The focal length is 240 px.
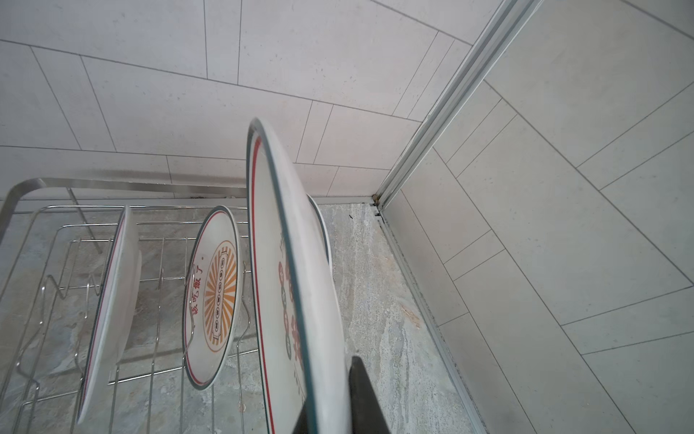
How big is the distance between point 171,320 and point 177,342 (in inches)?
1.17

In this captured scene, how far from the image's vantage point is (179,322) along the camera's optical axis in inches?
12.91

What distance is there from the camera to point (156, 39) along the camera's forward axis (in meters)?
0.272

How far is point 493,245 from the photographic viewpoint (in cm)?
42.3

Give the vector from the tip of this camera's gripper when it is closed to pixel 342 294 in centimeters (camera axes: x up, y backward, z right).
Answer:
(-5.2, -34.4, 1.7)

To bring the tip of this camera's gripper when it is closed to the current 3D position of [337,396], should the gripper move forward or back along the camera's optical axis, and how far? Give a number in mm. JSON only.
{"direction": "back", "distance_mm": 34}

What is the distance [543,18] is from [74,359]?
0.727 m

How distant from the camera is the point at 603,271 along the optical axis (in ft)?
1.014

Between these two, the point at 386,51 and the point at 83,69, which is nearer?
the point at 83,69

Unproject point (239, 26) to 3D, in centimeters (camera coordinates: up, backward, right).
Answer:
(22.8, -28.5, -11.1)

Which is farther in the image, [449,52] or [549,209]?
[449,52]

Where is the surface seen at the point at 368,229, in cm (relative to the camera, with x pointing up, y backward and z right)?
(0.9, -55.1, 7.8)

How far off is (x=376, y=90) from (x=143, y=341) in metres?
0.478

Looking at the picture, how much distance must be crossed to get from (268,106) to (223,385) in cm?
37.0

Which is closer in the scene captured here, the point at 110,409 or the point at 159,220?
the point at 110,409

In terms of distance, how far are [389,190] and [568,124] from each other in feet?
1.081

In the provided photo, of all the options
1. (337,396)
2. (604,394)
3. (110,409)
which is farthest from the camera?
(604,394)

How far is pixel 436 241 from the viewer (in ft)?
1.723

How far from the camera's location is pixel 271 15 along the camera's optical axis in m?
0.286

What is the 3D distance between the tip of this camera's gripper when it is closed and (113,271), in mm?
181

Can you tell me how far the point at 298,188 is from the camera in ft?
0.244

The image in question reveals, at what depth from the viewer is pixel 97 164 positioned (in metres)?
0.358

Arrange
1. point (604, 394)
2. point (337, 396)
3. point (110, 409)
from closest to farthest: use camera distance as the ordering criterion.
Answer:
point (337, 396)
point (110, 409)
point (604, 394)

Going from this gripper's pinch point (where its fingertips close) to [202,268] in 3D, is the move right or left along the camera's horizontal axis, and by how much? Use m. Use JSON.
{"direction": "left", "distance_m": 0.172}

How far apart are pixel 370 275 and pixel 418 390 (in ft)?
0.634

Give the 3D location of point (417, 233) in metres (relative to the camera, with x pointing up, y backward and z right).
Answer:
(0.000, -0.568, 0.195)

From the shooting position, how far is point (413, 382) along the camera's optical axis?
15.75 inches
